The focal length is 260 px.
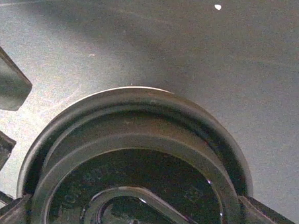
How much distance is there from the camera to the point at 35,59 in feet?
0.65

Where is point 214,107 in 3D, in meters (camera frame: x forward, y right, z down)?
(0.209, 0.051, -0.003)

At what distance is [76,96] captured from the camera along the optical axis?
205 millimetres

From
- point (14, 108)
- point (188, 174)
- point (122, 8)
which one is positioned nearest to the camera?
point (188, 174)

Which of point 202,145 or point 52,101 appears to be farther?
point 52,101

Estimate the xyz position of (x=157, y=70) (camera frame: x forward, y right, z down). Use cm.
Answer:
(20.3, 0.6, -3.2)

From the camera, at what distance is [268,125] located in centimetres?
21.2

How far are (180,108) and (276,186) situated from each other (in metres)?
0.18

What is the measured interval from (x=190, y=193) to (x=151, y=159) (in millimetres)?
18

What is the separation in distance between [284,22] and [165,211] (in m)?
0.18

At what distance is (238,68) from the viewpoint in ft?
0.67

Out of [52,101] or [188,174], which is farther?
[52,101]

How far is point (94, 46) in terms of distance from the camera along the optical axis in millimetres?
198

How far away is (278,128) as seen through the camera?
213 millimetres

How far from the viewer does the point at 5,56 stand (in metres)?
0.11

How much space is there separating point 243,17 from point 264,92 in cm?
5.9

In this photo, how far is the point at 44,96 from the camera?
0.20 metres
